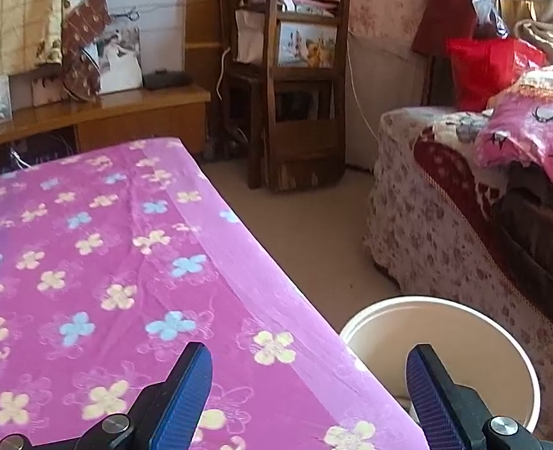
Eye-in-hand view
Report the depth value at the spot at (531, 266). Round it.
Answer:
0.54 metres
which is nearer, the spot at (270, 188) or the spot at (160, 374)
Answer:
the spot at (160, 374)
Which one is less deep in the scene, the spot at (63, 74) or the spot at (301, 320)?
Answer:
the spot at (301, 320)
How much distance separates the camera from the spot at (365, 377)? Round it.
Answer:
0.28 metres
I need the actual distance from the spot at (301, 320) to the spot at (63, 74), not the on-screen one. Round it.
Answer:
1.40 metres
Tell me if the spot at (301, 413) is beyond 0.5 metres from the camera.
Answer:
no
